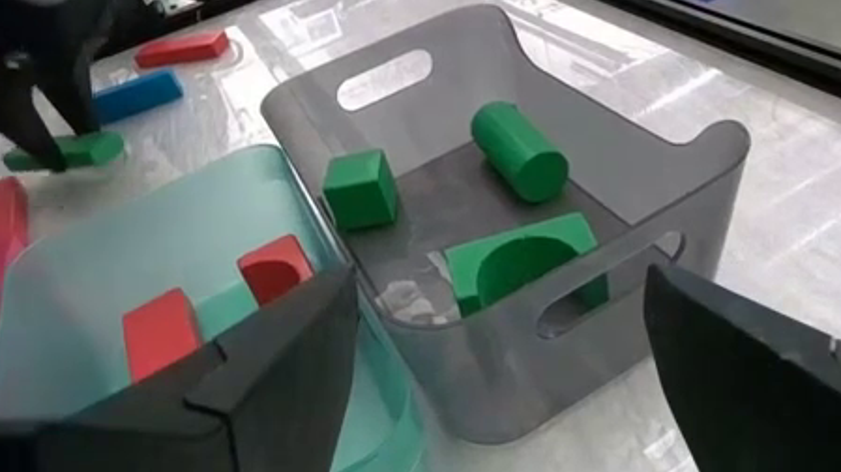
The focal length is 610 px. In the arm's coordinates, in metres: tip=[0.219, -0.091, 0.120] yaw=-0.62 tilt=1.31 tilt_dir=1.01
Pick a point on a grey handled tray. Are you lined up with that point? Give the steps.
Grey handled tray: pixel (510, 362)
Going straight down, the gripper lands: below the image
Gap right in the image ≈ -0.009 m
Gap up in the image ≈ 0.043 m
Image right, in the arm's axes = (cos(yaw), sin(yaw)) = (cos(-0.62), sin(-0.62)) = (0.814, -0.581)
Image up, in the arm's axes = (-sin(yaw), cos(yaw)) = (0.581, 0.814)
Move = gap right × image right + gap up × image up = -0.009 × (0.814, -0.581) + 0.043 × (0.581, 0.814) = (0.018, 0.040) m
New position = tip + move = (0.219, -0.091) + (0.018, 0.040) = (0.237, -0.051) m
Length of the move = √(0.018² + 0.040²) = 0.044 m
Lined up (within 0.02 m)? 0.044 ≥ 0.02, so no
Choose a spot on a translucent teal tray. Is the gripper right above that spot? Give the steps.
Translucent teal tray: pixel (163, 242)
Going straight down, the gripper lands: below the image
Gap right in the image ≈ -0.170 m
Gap up in the image ≈ 0.139 m
Image right, in the arm's axes = (cos(yaw), sin(yaw)) = (cos(-0.62), sin(-0.62)) = (0.814, -0.581)
Image up, in the arm's axes = (-sin(yaw), cos(yaw)) = (0.581, 0.814)
Move = gap right × image right + gap up × image up = -0.170 × (0.814, -0.581) + 0.139 × (0.581, 0.814) = (-0.058, 0.212) m
New position = tip + move = (0.219, -0.091) + (-0.058, 0.212) = (0.161, 0.121) m
Length of the move = √((-0.058)² + 0.212²) = 0.220 m
Lined up (within 0.02 m)? 0.220 ≥ 0.02, so no
